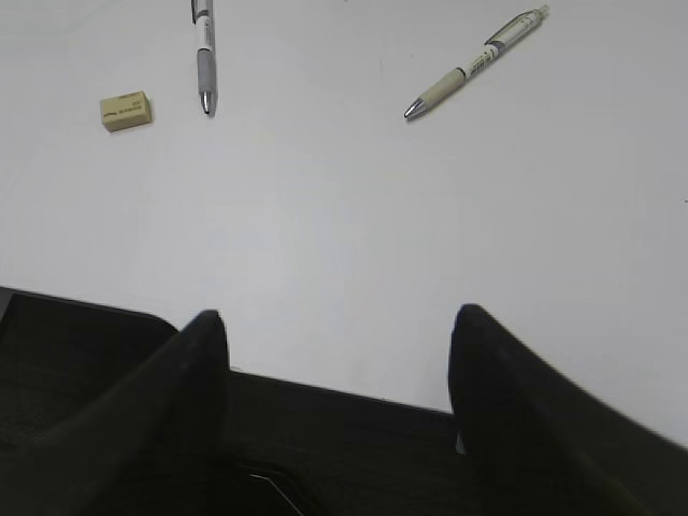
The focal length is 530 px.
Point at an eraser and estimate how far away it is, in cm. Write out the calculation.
Position in the image: (123, 112)
Endpoints: (102, 117), (149, 106)
Size in pixels = sqrt((149 - 102)^2 + (117 - 106)^2) = 48 px
True size: about 3.3 cm
Depth = focal length * true size / size in pixels = 530 * 3.3 / 48 = 36.4 cm
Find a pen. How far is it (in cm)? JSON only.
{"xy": [529, 20], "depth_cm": 39.8}
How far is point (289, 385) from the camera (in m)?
0.323
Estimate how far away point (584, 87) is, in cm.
38.2
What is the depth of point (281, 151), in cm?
37.4
